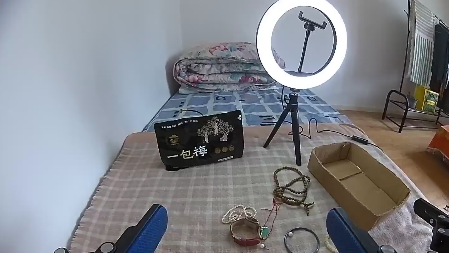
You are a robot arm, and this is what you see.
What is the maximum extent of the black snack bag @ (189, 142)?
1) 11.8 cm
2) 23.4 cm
2) 23.4 cm
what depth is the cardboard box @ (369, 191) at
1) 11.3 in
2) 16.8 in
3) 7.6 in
2) 16.8 in
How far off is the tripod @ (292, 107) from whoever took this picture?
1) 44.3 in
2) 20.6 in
2) 20.6 in
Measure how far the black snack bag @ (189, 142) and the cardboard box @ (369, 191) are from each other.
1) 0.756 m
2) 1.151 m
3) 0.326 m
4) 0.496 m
4) 0.496 m
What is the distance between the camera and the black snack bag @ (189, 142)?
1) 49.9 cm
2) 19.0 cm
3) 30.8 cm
1) 49.9 cm
